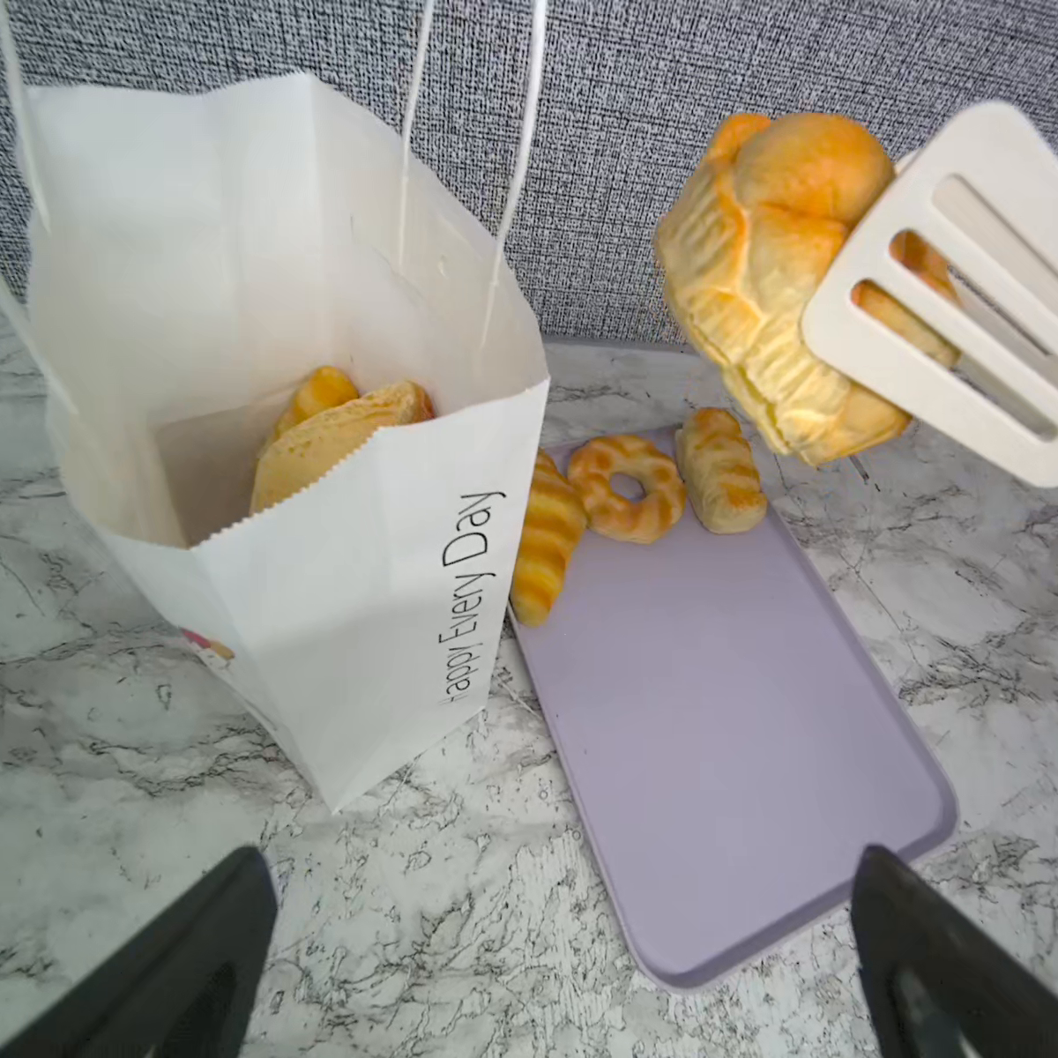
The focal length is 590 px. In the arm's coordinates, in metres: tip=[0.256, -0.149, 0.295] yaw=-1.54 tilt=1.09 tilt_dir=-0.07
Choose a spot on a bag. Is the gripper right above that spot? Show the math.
Bag: at (324, 597)
Going straight down, the gripper lands at: (443, 958)
Error right in the picture ≈ -0.060 m
Error up in the picture ≈ 0.085 m
Picture right, in the arm's axes = (cos(yaw), sin(yaw)) = (cos(-1.54), sin(-1.54)) = (0.031, -1.000)
Picture up, in the arm's axes = (-sin(yaw), cos(yaw)) = (1.000, 0.031)
Move = error right × picture right + error up × picture up = -0.060 × (0.031, -1.000) + 0.085 × (1.000, 0.031) = (0.083, 0.063) m
New position = tip + move = (0.256, -0.149) + (0.083, 0.063) = (0.339, -0.086) m
Distance to move = √(0.083² + 0.063²) = 0.104 m
Lined up (within 0.02 m)? 0.104 ≥ 0.02, so no
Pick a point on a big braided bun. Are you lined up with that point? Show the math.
Big braided bun: at (764, 276)
Going straight down, the gripper lands at: (443, 958)
Error right in the picture ≈ 0.044 m
Error up in the picture ≈ 0.115 m
Picture right, in the arm's axes = (cos(yaw), sin(yaw)) = (cos(-1.54), sin(-1.54)) = (0.031, -1.000)
Picture up, in the arm's axes = (-sin(yaw), cos(yaw)) = (1.000, 0.031)
Move = error right × picture right + error up × picture up = 0.044 × (0.031, -1.000) + 0.115 × (1.000, 0.031) = (0.116, -0.040) m
New position = tip + move = (0.256, -0.149) + (0.116, -0.040) = (0.372, -0.189) m
Distance to move = √(0.116² + (-0.040)²) = 0.123 m
Lined up (within 0.02 m)? 0.123 ≥ 0.02, so no
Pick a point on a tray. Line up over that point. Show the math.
Tray: at (738, 733)
Going straight down, the gripper lands at: (443, 958)
Error right in the picture ≈ 0.197 m
Error up in the picture ≈ 0.127 m
Picture right, in the arm's axes = (cos(yaw), sin(yaw)) = (cos(-1.54), sin(-1.54)) = (0.031, -1.000)
Picture up, in the arm's axes = (-sin(yaw), cos(yaw)) = (1.000, 0.031)
Move = error right × picture right + error up × picture up = 0.197 × (0.031, -1.000) + 0.127 × (1.000, 0.031) = (0.133, -0.193) m
New position = tip + move = (0.256, -0.149) + (0.133, -0.193) = (0.389, -0.342) m
Distance to move = √(0.133² + (-0.193)²) = 0.234 m
Lined up to begin with (within 0.02 m)? 0.234 ≥ 0.02, so no
